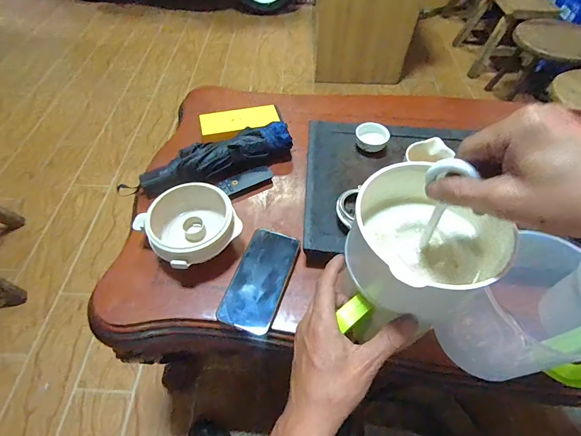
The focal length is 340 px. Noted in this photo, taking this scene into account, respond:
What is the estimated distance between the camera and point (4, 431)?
765mm

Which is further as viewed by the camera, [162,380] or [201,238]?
[162,380]

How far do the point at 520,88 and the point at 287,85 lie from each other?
102.2cm

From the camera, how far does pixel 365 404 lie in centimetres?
69.4

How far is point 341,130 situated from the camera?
2.042ft

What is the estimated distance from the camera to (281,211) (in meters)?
0.57

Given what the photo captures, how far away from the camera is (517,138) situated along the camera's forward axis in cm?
22.3

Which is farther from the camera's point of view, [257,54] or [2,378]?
[257,54]

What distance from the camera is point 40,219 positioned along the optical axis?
1125mm

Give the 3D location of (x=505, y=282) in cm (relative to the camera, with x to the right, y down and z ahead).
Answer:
(33.6, 10.1, 53.5)

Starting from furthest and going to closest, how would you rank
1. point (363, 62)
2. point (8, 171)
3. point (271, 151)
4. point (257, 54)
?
point (257, 54) → point (363, 62) → point (8, 171) → point (271, 151)

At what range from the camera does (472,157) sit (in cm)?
25.6

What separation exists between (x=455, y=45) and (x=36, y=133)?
2041 mm

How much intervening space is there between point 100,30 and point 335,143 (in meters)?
2.12

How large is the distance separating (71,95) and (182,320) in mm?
1457

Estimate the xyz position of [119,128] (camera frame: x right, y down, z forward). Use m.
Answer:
(-0.708, -0.369, 1.363)

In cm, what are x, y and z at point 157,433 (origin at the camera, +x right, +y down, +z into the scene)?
(-30.6, 49.6, 76.1)

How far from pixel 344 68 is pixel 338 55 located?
0.07 metres

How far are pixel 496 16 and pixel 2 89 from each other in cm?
241.9

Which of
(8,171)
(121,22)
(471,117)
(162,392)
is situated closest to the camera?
(471,117)

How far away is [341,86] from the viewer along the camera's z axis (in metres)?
1.58

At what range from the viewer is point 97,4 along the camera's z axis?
1965mm

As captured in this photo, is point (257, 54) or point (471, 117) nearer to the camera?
point (471, 117)
